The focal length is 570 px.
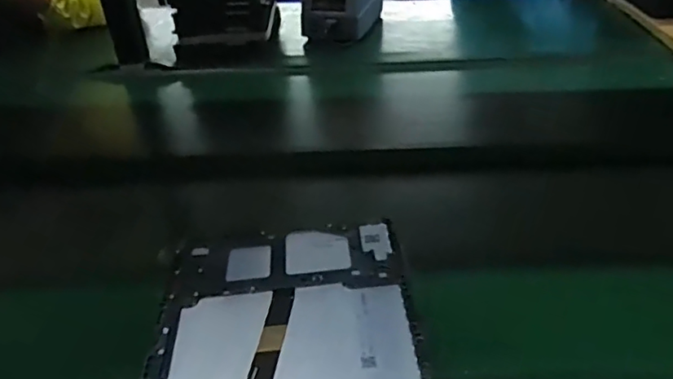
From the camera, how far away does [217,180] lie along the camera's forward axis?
34.19 inches

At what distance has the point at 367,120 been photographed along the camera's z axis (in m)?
1.127

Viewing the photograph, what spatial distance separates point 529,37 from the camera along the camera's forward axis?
1346 mm

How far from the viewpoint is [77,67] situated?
3.907ft

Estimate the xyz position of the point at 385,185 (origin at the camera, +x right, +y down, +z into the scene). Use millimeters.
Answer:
(83, -7, 935)

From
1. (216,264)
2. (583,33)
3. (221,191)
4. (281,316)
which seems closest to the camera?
(281,316)

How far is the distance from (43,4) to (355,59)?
59.4 cm

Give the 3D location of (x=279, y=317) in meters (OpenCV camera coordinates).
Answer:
(-0.033, 0.075, 0.337)

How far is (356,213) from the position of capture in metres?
0.937

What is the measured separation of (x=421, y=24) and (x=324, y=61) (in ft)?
0.961

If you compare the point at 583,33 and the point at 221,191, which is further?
the point at 583,33

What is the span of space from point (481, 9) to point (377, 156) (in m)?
0.648

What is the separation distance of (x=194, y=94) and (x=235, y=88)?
2.94 inches

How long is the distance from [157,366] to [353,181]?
0.630 m

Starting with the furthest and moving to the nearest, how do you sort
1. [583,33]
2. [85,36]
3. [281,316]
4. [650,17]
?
[583,33] > [85,36] > [650,17] > [281,316]

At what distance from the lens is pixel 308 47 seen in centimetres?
105.2

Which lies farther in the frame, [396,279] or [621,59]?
[621,59]

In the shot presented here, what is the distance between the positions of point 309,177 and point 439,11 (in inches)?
22.25

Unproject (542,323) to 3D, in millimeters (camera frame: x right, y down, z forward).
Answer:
(188, 122, 505)

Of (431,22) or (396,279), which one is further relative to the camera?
(431,22)

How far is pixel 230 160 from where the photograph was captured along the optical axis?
86.8cm

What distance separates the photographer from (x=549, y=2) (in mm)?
1331

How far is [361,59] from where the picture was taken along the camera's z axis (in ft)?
3.417
